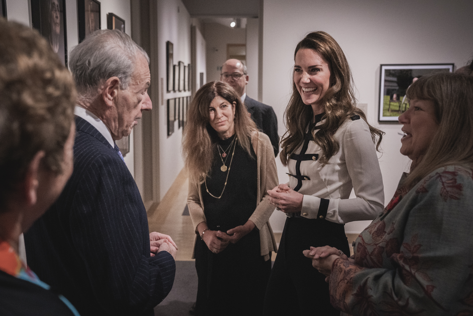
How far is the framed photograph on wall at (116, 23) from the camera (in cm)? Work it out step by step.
Opposite edges: (108, 13), (124, 32)
True size ≈ 27.6 cm
Size in the image = √((124 - 108)² + (32 - 13)²) = 25 px
Focal length ≈ 360 px
Depth = focal length · true size / size in the image = 360 · 27.6 / 25 = 397.4 cm
